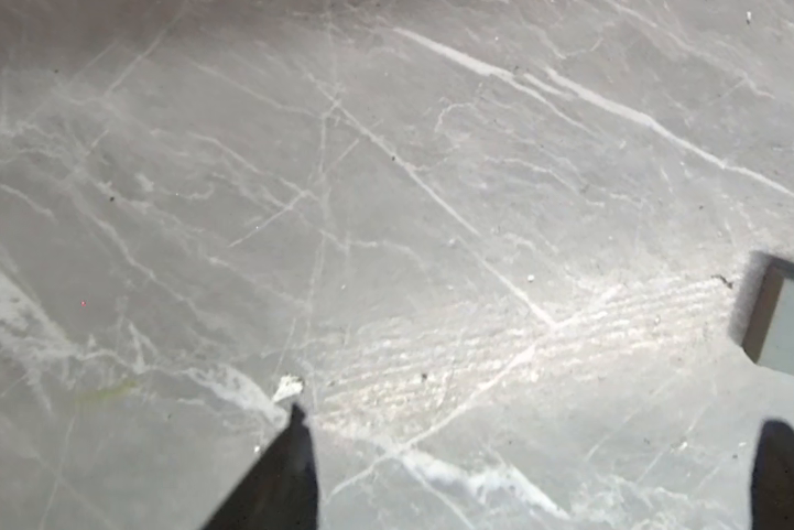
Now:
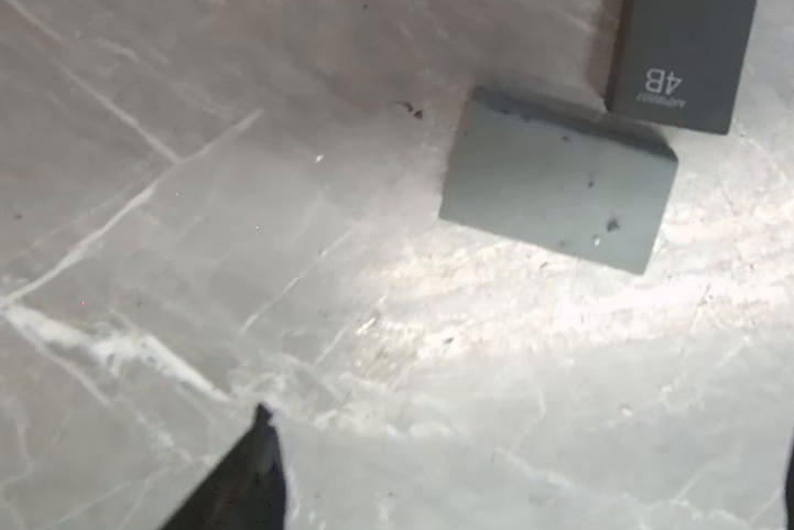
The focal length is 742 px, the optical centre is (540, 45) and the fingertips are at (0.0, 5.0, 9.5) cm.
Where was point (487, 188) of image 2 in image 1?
[789, 341]
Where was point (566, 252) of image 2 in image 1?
out of view
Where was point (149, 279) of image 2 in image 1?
[519, 421]
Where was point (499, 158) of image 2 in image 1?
out of view
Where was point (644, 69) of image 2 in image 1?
out of view
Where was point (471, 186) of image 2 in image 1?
[779, 340]
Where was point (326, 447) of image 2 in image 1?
out of view
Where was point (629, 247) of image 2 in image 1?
out of view
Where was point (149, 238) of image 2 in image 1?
[524, 388]
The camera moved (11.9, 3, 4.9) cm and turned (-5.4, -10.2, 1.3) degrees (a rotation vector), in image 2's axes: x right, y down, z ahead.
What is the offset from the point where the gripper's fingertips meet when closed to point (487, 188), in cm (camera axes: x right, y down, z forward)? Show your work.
Same point in image 1: (789, 341)
Lens distortion: small
Corrected for the turn = (789, 341) rotated by (5.4, 10.2, -1.3) degrees = (942, 275)
Shift in x = 942 − 487 = 455 px
Pixels from centre = 942 − 540 = 402 px
Depth = (focal length × move right − pixels from centre × move ahead) ÷ shift = (742 × 11.9 − 402 × 4.9) ÷ 455 = (8829.8 − 1969.8) ÷ 455 = 6860 ÷ 455 = 15.1 cm
Right of the camera ≈ -1.1 cm
Down from the camera ≈ 2.7 cm
From the fingertips = (right, down, depth) − fingertips = (-1.1, 2.7, 15.1) − (0.0, 5.0, 9.5) = (-1.1, -2.3, 5.6) cm
If I closed now, would that point be between the fingertips? no
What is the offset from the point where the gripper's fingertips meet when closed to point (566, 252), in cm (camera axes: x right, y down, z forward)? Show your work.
Same point in image 1: out of view, so can't triangulate
Estimated depth ≈ 15.1 cm
Right of the camera ≈ 0.5 cm
Down from the camera ≈ 4.0 cm
From the fingertips = (right, down, depth) − fingertips = (0.5, 4.0, 15.1) − (0.0, 5.0, 9.5) = (0.5, -1.0, 5.6) cm
If I closed now, would that point be between the fingertips? no
